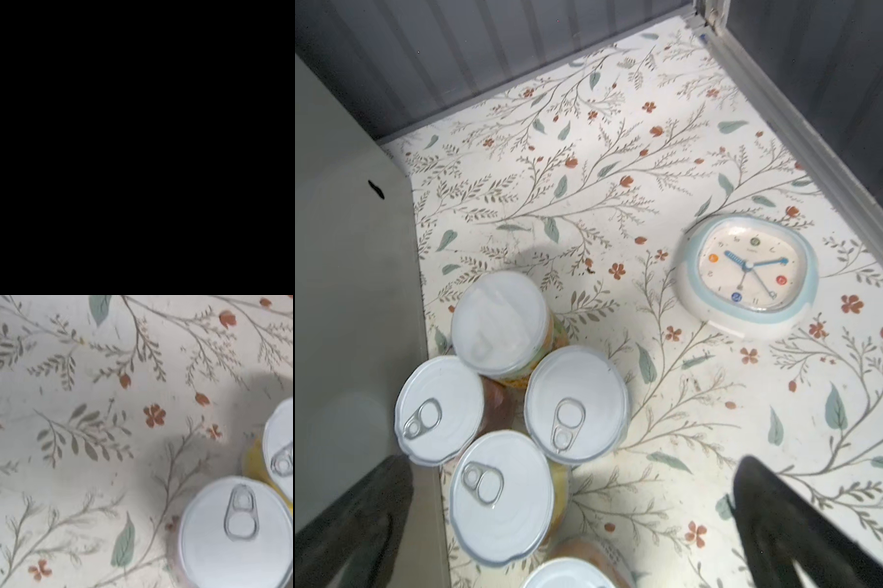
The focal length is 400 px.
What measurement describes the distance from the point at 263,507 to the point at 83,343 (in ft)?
0.58

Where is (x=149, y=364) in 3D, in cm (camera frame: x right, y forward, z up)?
(0.6, 33.2, 5.3)

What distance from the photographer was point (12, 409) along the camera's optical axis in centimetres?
31.3

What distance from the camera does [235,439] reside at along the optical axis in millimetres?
318

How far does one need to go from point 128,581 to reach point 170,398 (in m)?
0.13

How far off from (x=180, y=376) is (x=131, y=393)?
40 millimetres

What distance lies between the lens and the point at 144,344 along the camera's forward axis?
1.105 feet

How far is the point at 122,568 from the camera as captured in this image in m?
0.28

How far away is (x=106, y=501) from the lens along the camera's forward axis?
297mm

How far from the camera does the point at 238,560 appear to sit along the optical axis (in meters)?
0.23

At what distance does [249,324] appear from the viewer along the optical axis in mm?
352

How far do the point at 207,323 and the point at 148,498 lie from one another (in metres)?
0.15

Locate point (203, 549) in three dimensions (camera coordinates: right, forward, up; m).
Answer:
(0.032, 0.230, -0.058)

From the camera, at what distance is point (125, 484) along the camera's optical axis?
0.30m

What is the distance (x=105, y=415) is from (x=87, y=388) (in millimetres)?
22

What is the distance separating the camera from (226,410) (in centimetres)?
32.5

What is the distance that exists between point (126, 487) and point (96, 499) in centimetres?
2.1

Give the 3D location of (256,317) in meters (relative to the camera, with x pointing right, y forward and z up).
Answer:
(0.097, 0.355, 0.102)
